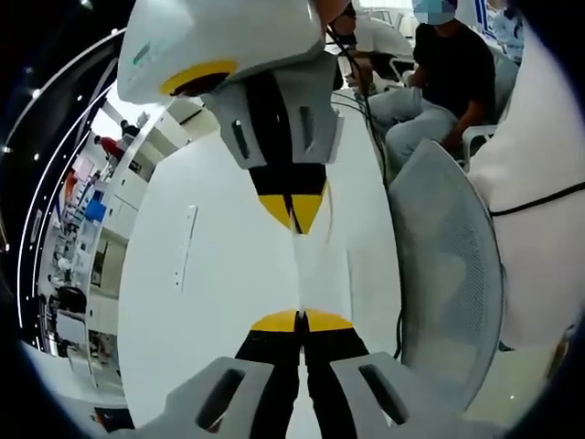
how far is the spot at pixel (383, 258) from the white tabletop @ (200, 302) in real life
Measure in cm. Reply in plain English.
Straight-line distance, the white tabletop @ (200, 302) to the spot at pixel (383, 258): 45.6 cm.
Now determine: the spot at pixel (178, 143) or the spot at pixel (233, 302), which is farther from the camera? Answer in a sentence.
Of the spot at pixel (178, 143) and the spot at pixel (233, 302), the more remote from the camera is the spot at pixel (178, 143).
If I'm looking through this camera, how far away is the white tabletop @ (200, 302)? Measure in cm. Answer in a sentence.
The photo places the white tabletop @ (200, 302) at a depth of 43.6 cm.
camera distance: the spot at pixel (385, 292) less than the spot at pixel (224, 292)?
Yes
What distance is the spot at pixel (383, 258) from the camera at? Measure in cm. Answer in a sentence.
The z-distance from the camera to the spot at pixel (383, 258) is 33.9 cm.
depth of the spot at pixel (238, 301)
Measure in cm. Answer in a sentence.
The spot at pixel (238, 301) appears at a camera distance of 40.4 cm.
